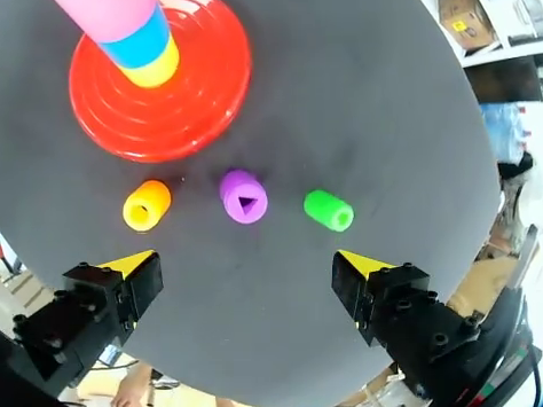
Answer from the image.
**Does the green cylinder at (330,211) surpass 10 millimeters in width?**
yep

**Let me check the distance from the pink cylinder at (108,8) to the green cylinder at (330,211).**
The real-world distance between the pink cylinder at (108,8) and the green cylinder at (330,211) is approximately 200 millimeters.

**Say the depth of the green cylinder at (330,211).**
As far as I can tell, the green cylinder at (330,211) is 193 millimeters from the camera.

